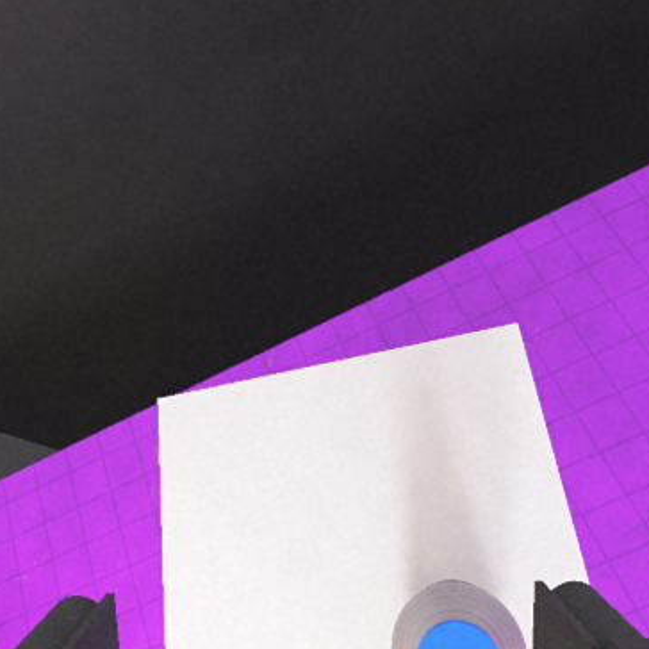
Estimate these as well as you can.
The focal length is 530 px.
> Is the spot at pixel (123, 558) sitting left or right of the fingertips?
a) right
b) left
b)
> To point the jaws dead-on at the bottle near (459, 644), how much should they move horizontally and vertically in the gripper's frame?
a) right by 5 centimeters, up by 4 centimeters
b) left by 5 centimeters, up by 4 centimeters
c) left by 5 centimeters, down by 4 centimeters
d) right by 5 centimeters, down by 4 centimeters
d)
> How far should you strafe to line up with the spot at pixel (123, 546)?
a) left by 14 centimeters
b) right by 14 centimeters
a)
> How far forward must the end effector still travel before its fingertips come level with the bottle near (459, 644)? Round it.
5 centimeters.
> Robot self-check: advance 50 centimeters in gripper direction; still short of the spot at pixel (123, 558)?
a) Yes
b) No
b)
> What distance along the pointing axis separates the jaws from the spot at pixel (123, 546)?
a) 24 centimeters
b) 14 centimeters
a)
